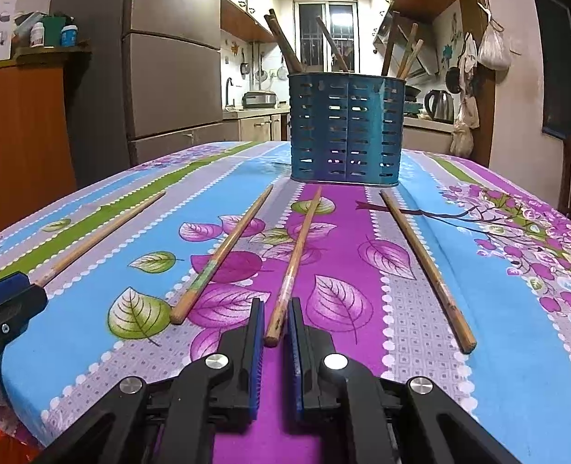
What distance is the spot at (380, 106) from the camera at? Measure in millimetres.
301 millimetres
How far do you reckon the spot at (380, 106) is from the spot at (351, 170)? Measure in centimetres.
8.9 centimetres
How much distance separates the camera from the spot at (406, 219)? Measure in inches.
9.5 inches
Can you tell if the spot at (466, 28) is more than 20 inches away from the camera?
yes
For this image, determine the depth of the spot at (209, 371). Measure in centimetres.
7.2 centimetres
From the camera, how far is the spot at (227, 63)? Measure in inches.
95.6 inches
